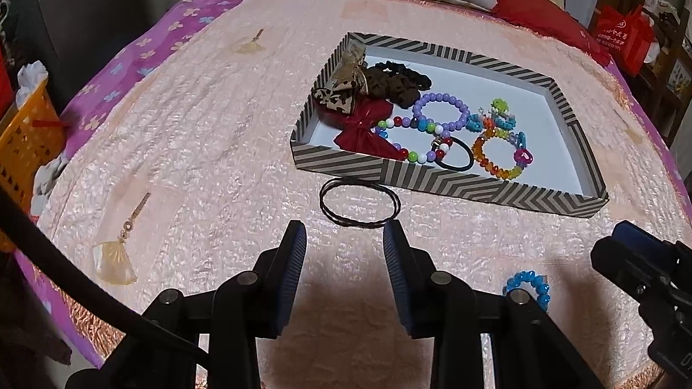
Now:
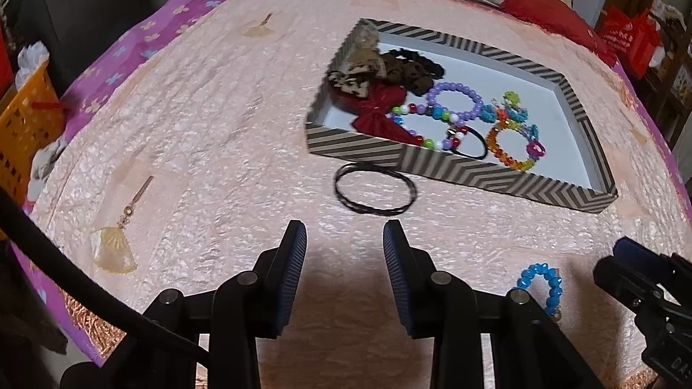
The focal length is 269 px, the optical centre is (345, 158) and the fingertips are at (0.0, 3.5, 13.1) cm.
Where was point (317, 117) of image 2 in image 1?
[303, 134]
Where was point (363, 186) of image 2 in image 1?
[348, 200]
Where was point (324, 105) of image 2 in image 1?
[310, 122]
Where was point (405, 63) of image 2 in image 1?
[391, 76]
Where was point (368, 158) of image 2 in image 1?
[352, 173]
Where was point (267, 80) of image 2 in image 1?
[257, 97]
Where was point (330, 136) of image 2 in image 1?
[315, 152]
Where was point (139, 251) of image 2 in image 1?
[138, 264]
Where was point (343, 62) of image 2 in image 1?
[329, 78]
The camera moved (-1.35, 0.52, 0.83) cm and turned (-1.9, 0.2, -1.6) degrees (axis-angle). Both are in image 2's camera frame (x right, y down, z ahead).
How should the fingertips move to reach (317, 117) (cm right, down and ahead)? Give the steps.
Same point in image 1: (303, 134)
Lens distortion: small
Without the rotation = (303, 134) rotated by (1.9, -0.2, 1.6) degrees = (303, 124)
Disparity in x = 303 − 317 = -14 px
Pixels from centre = 303 − 345 = -42 px
Depth = (focal length × move right − pixels from centre × move ahead) ÷ disparity = (269 × (-1.35) − (-42) × 0.83) ÷ (-14) = (-363.15 − (-34.86)) ÷ (-14) = -328.29 ÷ (-14) = 23.4 cm
Right of the camera = (x − centre x) × depth ÷ focal length = (317 − 345) × 23.4 ÷ 269 = -2.4 cm
Down from the camera = (y − centre y) × depth ÷ focal length = (117 − 158) × 23.4 ÷ 269 = -3.6 cm
From the fingertips = (right, down, depth) − fingertips = (-2.4, -3.6, 23.4) − (0.0, 3.5, 13.1) = (-2.4, -7.1, 10.3) cm
Between the fingers? no
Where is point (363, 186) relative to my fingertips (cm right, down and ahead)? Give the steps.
Same point in image 1: (348, 200)
Lens distortion: small
Without the rotation = (348, 200) rotated by (1.9, -0.2, 1.6) degrees = (346, 191)
Disparity in x = 346 − 363 = -17 px
Pixels from centre = 346 − 345 = 1 px
Depth = (focal length × move right − pixels from centre × move ahead) ÷ disparity = (269 × (-1.35) − 1 × 0.83) ÷ (-17) = (-363.15 − 0.83) ÷ (-17) = -363.98 ÷ (-17) = 21.4 cm
Right of the camera = (x − centre x) × depth ÷ focal length = (363 − 345) × 21.4 ÷ 269 = 1.4 cm
Down from the camera = (y − centre y) × depth ÷ focal length = (186 − 158) × 21.4 ÷ 269 = 2.2 cm
From the fingertips = (right, down, depth) − fingertips = (1.4, 2.2, 21.4) − (0.0, 3.5, 13.1) = (1.4, -1.3, 8.3) cm
Between the fingers? no
